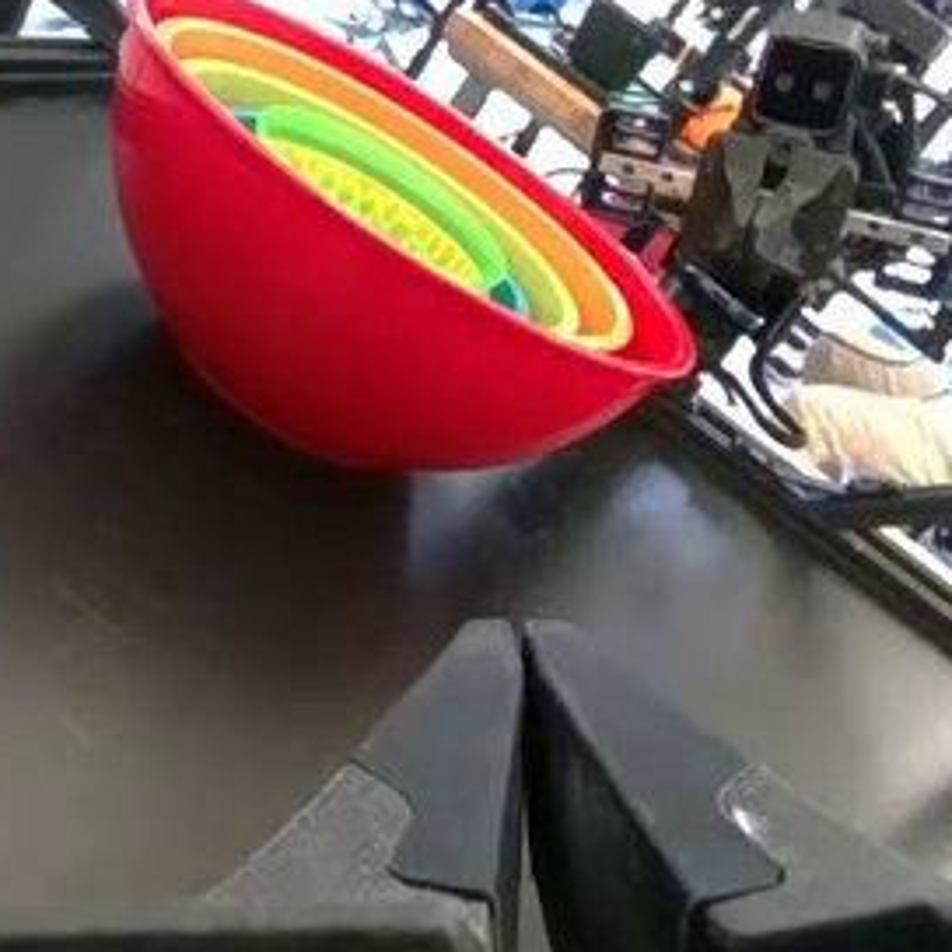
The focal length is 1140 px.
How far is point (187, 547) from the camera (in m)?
0.363
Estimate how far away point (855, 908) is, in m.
0.055
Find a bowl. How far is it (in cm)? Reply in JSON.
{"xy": [358, 358], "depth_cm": 37.2}
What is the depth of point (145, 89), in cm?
37.2
